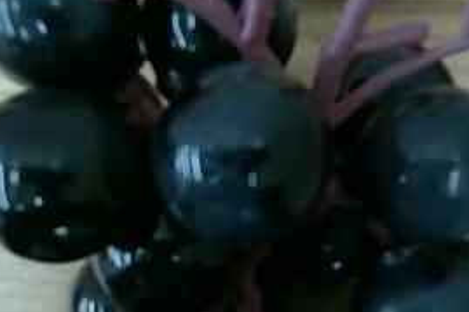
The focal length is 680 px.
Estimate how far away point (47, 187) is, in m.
0.079
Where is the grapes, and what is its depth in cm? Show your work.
Position in the image: (234, 220)
Endpoints: (218, 68), (262, 244)
Size in the image = sqrt((262 - 218)^2 + (244 - 68)^2) = 181 px
Real size ≈ 2.0 cm
Depth = focal length * real size / size in the image = 680 * 2.0 / 181 = 7.5 cm
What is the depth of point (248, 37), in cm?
8.2
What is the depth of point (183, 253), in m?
0.087
